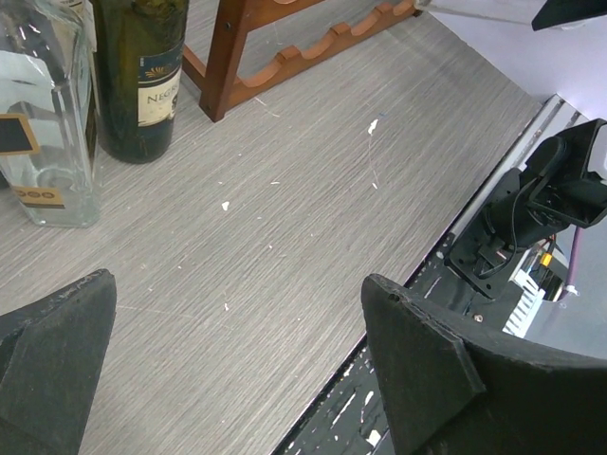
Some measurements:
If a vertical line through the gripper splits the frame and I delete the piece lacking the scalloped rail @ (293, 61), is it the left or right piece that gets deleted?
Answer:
left
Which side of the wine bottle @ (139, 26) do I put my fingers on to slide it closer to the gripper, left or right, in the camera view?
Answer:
left
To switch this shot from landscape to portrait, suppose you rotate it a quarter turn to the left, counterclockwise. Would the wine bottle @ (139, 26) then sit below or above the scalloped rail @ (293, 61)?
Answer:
below
